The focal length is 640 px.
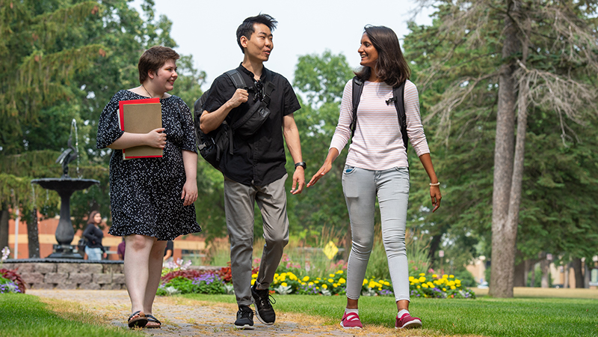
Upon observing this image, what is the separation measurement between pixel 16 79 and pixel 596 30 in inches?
797

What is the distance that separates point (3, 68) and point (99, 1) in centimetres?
812

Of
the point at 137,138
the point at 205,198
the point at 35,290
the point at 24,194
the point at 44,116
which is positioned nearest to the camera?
the point at 137,138

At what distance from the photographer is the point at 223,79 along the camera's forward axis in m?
5.05

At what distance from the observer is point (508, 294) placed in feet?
59.2

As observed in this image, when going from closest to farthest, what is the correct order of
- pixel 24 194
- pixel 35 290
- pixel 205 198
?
pixel 35 290
pixel 24 194
pixel 205 198

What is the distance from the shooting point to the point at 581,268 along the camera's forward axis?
44.5 m

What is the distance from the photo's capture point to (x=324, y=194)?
37.8 metres

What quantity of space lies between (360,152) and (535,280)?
3006 inches

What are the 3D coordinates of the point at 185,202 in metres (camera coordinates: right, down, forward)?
(-0.83, 0.25, 4.71)

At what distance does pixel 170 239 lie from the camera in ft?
15.3

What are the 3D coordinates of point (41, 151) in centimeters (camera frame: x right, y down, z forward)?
(-1025, -67, 2555)

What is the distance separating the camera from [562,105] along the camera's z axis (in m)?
16.1

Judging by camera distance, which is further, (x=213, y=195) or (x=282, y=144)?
(x=213, y=195)

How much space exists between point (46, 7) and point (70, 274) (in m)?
19.9

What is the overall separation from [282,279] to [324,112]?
84.4 feet

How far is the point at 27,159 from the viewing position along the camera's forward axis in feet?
83.0

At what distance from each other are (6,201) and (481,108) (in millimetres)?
17313

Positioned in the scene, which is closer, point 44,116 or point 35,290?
point 35,290

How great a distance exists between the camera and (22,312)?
5289mm

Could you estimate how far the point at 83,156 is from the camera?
2742 centimetres

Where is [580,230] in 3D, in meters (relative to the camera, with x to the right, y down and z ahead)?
(9.38, 2.05, 21.38)

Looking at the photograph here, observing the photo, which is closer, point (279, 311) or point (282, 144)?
point (282, 144)
